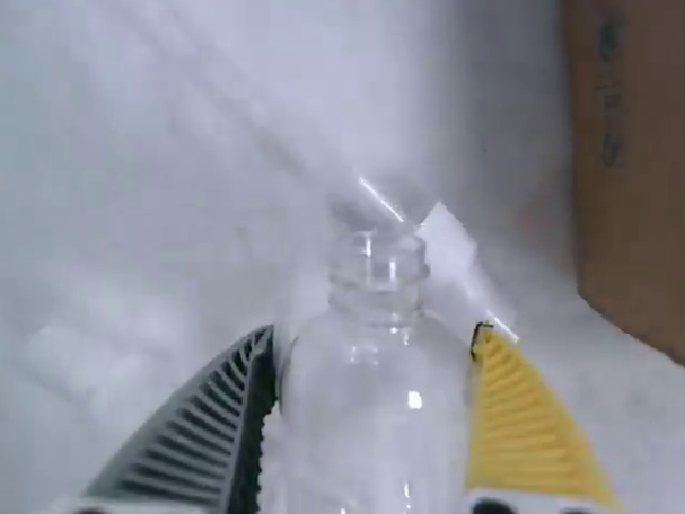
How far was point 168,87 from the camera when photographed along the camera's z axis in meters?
0.125

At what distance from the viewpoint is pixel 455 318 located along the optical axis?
14.1cm

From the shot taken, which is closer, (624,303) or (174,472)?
(174,472)

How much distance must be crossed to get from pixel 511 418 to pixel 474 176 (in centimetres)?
6.4

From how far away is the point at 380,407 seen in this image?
0.100m

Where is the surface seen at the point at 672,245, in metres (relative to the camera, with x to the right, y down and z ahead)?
(0.058, -0.002, 0.092)

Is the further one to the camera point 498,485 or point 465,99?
point 465,99

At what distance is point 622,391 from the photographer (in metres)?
0.151

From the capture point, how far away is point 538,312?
5.65 inches

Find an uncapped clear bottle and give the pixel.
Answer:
(375, 424)

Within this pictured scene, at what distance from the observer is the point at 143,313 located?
0.142 meters

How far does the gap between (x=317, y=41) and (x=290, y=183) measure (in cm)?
3.5

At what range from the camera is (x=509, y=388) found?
0.099 m

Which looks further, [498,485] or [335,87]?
[335,87]

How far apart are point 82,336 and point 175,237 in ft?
0.133

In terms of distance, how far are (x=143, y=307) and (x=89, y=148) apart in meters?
0.044

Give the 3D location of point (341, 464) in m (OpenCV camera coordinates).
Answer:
(0.000, 0.040, 0.098)

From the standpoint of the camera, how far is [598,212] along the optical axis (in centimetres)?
11.9
